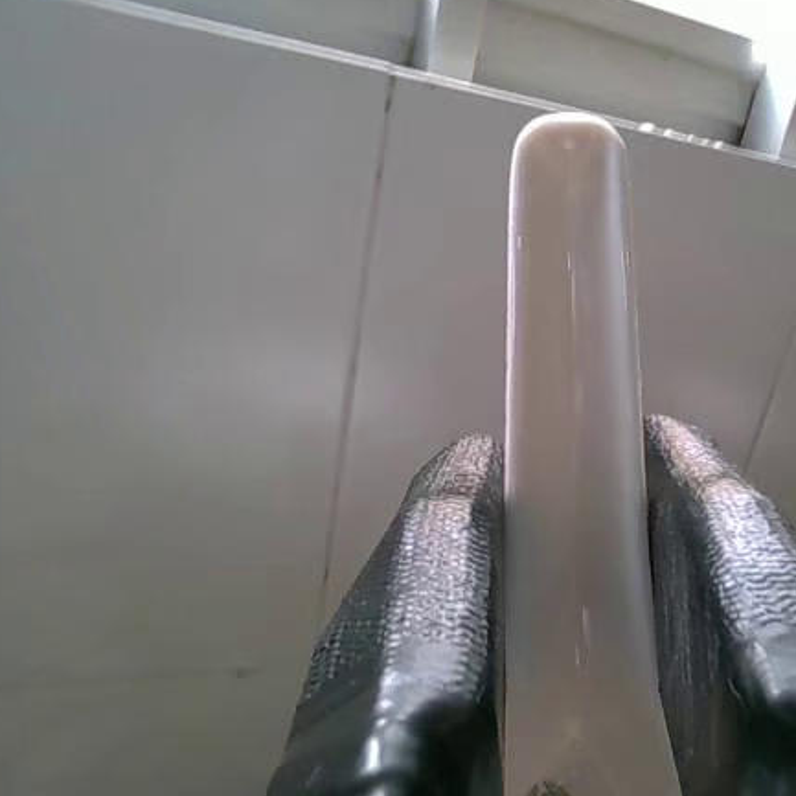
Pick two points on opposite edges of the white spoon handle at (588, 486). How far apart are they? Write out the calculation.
Actual size ≈ 1.7 cm
Edges: (503, 494), (644, 481)
Apparent size = √((644 − 503)² + (494 − 481)²) = 142 px
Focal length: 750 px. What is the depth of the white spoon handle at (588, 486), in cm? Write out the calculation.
Distance = focal length × actual size / apparent size = 750 × 1.7 / 142 = 9.0 cm
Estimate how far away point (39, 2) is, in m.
0.202
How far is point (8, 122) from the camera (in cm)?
21.1
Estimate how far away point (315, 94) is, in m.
0.235
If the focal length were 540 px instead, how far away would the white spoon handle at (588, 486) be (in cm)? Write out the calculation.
Distance = focal length × actual size / apparent size = 540 × 1.7 / 142 = 6.5 cm
